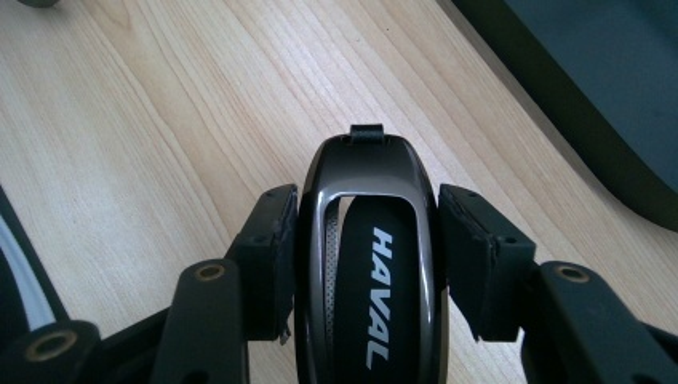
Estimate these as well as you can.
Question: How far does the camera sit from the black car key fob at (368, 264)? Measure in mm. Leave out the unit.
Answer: 81

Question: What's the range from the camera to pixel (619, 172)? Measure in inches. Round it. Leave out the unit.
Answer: 7

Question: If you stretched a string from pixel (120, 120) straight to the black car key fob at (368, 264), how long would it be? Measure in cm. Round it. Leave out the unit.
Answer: 18

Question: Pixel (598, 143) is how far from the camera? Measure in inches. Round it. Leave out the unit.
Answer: 7

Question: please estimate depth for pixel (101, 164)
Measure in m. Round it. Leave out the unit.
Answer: 0.19

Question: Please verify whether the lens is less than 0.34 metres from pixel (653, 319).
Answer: yep

